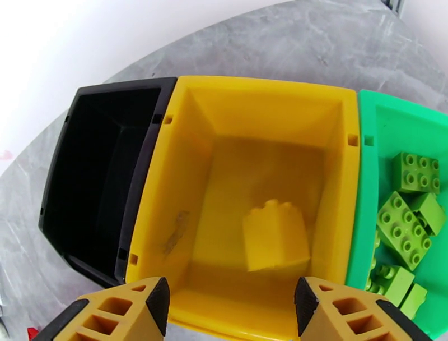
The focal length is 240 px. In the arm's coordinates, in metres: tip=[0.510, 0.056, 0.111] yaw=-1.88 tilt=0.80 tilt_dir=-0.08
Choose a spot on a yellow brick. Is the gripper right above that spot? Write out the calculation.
Yellow brick: at (276, 235)
Going straight down, the gripper lands at: (255, 271)
Offset right in the picture ≈ 0.014 m
Offset up in the picture ≈ 0.024 m
Picture right, in the arm's axes = (cos(yaw), sin(yaw)) = (cos(-1.88), sin(-1.88)) = (-0.304, -0.953)
Picture up, in the arm's axes = (-sin(yaw), cos(yaw)) = (0.953, -0.304)
Move = offset right × picture right + offset up × picture up = 0.014 × (-0.304, -0.953) + 0.024 × (0.953, -0.304) = (0.019, -0.021) m
Target = tip + move = (0.510, 0.056) + (0.019, -0.021) = (0.529, 0.035) m
Length of the move = √(0.019² + (-0.021)²) = 0.028 m
Lined up (within 0.02 m)? 0.028 ≥ 0.02, so no
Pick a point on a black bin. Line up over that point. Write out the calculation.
Black bin: at (112, 92)
Going straight down, the gripper lands at: (255, 271)
Offset right in the picture ≈ -0.106 m
Offset up in the picture ≈ 0.134 m
Picture right, in the arm's axes = (cos(yaw), sin(yaw)) = (cos(-1.88), sin(-1.88)) = (-0.304, -0.953)
Picture up, in the arm's axes = (-sin(yaw), cos(yaw)) = (0.953, -0.304)
Move = offset right × picture right + offset up × picture up = -0.106 × (-0.304, -0.953) + 0.134 × (0.953, -0.304) = (0.160, 0.060) m
Target = tip + move = (0.510, 0.056) + (0.160, 0.060) = (0.670, 0.116) m
Length of the move = √(0.160² + 0.060²) = 0.171 m
Lined up already (within 0.02 m)? 0.171 ≥ 0.02, so no
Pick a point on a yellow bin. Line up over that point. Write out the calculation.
Yellow bin: at (263, 90)
Going straight down, the gripper lands at: (255, 271)
Offset right in the picture ≈ 0.015 m
Offset up in the picture ≈ 0.109 m
Picture right, in the arm's axes = (cos(yaw), sin(yaw)) = (cos(-1.88), sin(-1.88)) = (-0.304, -0.953)
Picture up, in the arm's axes = (-sin(yaw), cos(yaw)) = (0.953, -0.304)
Move = offset right × picture right + offset up × picture up = 0.015 × (-0.304, -0.953) + 0.109 × (0.953, -0.304) = (0.099, -0.047) m
Target = tip + move = (0.510, 0.056) + (0.099, -0.047) = (0.609, 0.009) m
Length of the move = √(0.099² + (-0.047)²) = 0.110 m
Lined up already (within 0.02 m)? 0.110 ≥ 0.02, so no
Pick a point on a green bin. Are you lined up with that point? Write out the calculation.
Green bin: at (392, 106)
Going straight down, the gripper lands at: (255, 271)
Offset right in the picture ≈ 0.096 m
Offset up in the picture ≈ 0.091 m
Picture right, in the arm's axes = (cos(yaw), sin(yaw)) = (cos(-1.88), sin(-1.88)) = (-0.304, -0.953)
Picture up, in the arm's axes = (-sin(yaw), cos(yaw)) = (0.953, -0.304)
Move = offset right × picture right + offset up × picture up = 0.096 × (-0.304, -0.953) + 0.091 × (0.953, -0.304) = (0.058, -0.119) m
Target = tip + move = (0.510, 0.056) + (0.058, -0.119) = (0.568, -0.063) m
Length of the move = √(0.058² + (-0.119)²) = 0.132 m
Lined up (within 0.02 m)? 0.132 ≥ 0.02, so no
